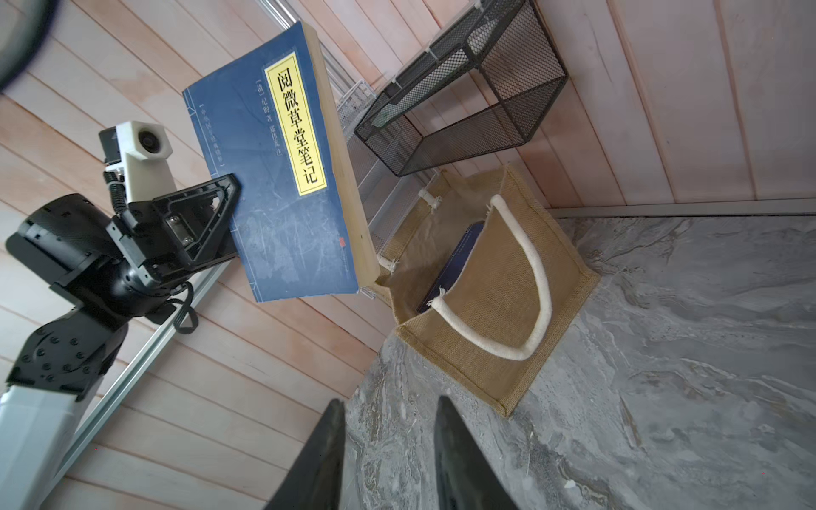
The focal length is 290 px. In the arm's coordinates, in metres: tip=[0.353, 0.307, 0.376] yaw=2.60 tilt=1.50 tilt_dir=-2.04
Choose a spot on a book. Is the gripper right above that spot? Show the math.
Book: pixel (264, 119)
Spot straight below the gripper: below the picture
Offset right in the picture ≈ -0.029 m
Offset up in the picture ≈ 0.174 m
Picture right, in the arm's axes = (cos(yaw), sin(yaw)) = (cos(2.60), sin(2.60)) = (-0.857, 0.516)
Picture up, in the arm's axes = (-sin(yaw), cos(yaw)) = (-0.516, -0.857)
Move = offset right * picture right + offset up * picture up = -0.029 * (-0.857, 0.516) + 0.174 * (-0.516, -0.857) = (-0.065, -0.164) m
Goal = tip + move = (0.353, 0.307) + (-0.065, -0.164) = (0.288, 0.143) m
Distance to move = sqrt((-0.065)^2 + (-0.164)^2) = 0.176 m
Lined up (within 0.02 m)? 0.176 >= 0.02, so no
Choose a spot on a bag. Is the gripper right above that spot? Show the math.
Bag: pixel (525, 284)
Spot straight below the gripper: below the picture
Offset right in the picture ≈ 0.022 m
Offset up in the picture ≈ 0.262 m
Picture right, in the arm's axes = (cos(yaw), sin(yaw)) = (cos(2.60), sin(2.60)) = (-0.857, 0.516)
Picture up, in the arm's axes = (-sin(yaw), cos(yaw)) = (-0.516, -0.857)
Move = offset right * picture right + offset up * picture up = 0.022 * (-0.857, 0.516) + 0.262 * (-0.516, -0.857) = (-0.154, -0.213) m
Goal = tip + move = (0.353, 0.307) + (-0.154, -0.213) = (0.199, 0.094) m
Distance to move = sqrt((-0.154)^2 + (-0.213)^2) = 0.263 m
Lined up (within 0.02 m)? 0.263 >= 0.02, so no
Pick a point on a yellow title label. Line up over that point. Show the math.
Yellow title label: pixel (284, 78)
Spot straight below the gripper: below the picture
Offset right in the picture ≈ 0.003 m
Offset up in the picture ≈ 0.174 m
Picture right, in the arm's axes = (cos(yaw), sin(yaw)) = (cos(2.60), sin(2.60)) = (-0.857, 0.516)
Picture up, in the arm's axes = (-sin(yaw), cos(yaw)) = (-0.516, -0.857)
Move = offset right * picture right + offset up * picture up = 0.003 * (-0.857, 0.516) + 0.174 * (-0.516, -0.857) = (-0.092, -0.148) m
Goal = tip + move = (0.353, 0.307) + (-0.092, -0.148) = (0.261, 0.159) m
Distance to move = sqrt((-0.092)^2 + (-0.148)^2) = 0.174 m
Lined up already (within 0.02 m)? 0.174 >= 0.02, so no
